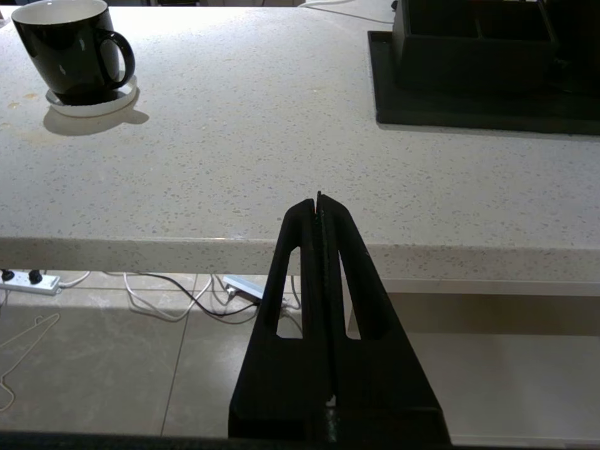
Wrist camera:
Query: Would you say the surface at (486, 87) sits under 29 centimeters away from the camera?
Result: no
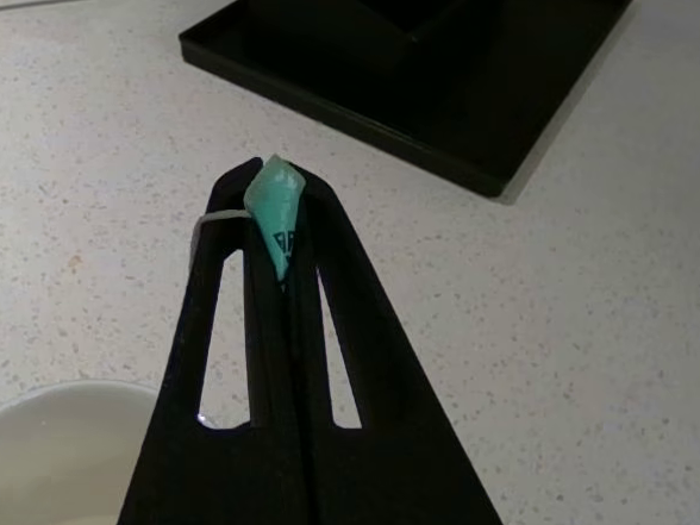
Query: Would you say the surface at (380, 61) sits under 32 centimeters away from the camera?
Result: no
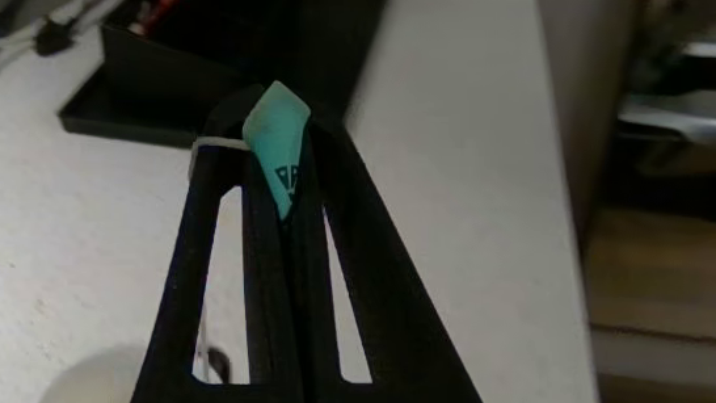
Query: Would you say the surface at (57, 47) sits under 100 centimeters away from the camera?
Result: yes
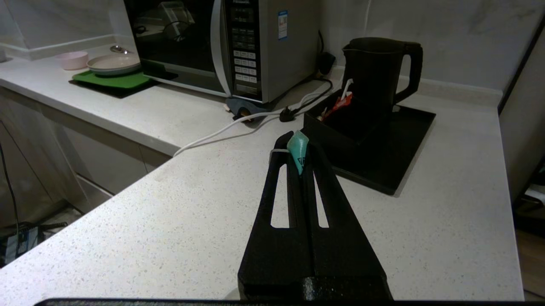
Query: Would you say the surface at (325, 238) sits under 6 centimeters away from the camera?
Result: no
